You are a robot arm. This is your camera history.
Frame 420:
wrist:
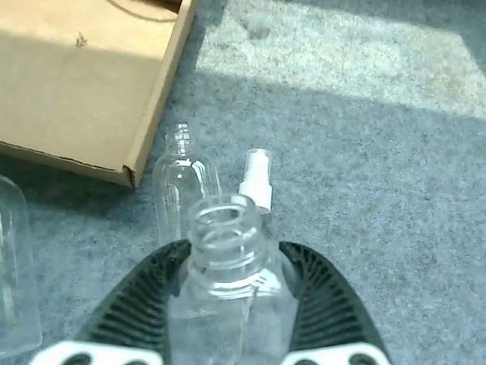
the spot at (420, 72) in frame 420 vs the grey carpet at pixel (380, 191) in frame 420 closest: grey carpet at pixel (380, 191) in frame 420
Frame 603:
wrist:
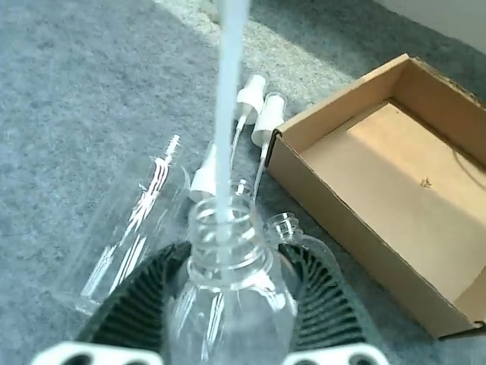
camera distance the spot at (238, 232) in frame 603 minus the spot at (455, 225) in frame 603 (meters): -0.153
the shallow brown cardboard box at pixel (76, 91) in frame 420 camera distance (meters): 0.232
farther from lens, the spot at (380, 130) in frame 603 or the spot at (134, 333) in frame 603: spot at (380, 130) in frame 603
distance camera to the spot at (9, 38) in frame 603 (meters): 0.283
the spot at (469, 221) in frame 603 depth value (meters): 0.245
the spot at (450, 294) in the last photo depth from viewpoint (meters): 0.213
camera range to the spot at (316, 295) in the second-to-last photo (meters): 0.095
